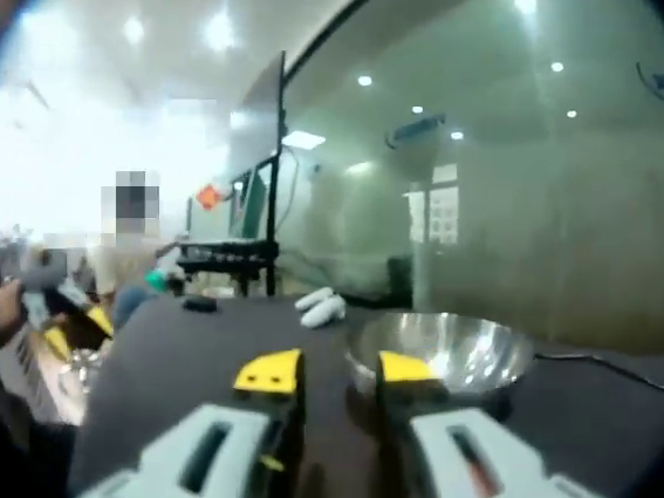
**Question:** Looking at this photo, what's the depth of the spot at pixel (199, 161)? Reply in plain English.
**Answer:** The camera sees the spot at pixel (199, 161) at a depth of 303cm.

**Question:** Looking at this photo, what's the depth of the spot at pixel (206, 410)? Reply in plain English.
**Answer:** In camera coordinates, the spot at pixel (206, 410) has a depth of 5cm.

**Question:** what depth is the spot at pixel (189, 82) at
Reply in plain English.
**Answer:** Seen from the camera, the spot at pixel (189, 82) lies at a depth of 232cm.

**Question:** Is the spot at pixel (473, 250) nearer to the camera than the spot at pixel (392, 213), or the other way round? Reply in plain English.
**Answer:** From the camera's viewpoint, the closer of the spot at pixel (392, 213) and the spot at pixel (473, 250) is the spot at pixel (473, 250).

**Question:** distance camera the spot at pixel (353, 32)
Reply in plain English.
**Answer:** Measured from the camera, the spot at pixel (353, 32) is 90cm away.

